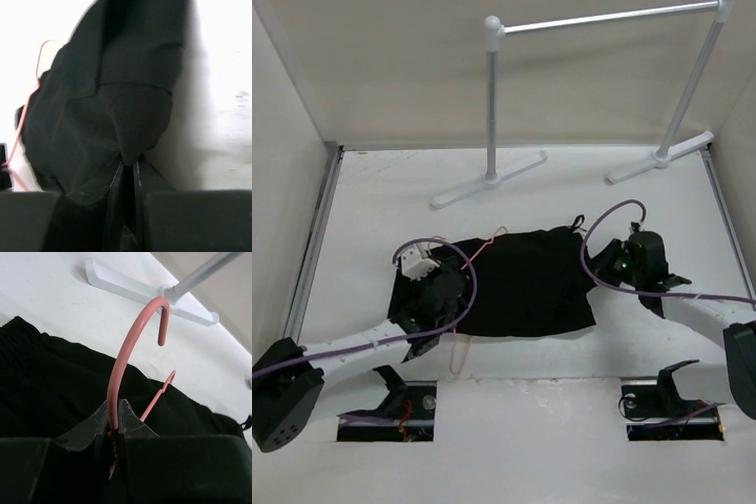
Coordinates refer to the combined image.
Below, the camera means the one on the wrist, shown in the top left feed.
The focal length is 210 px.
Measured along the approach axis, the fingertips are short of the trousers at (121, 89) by 3 centimeters.
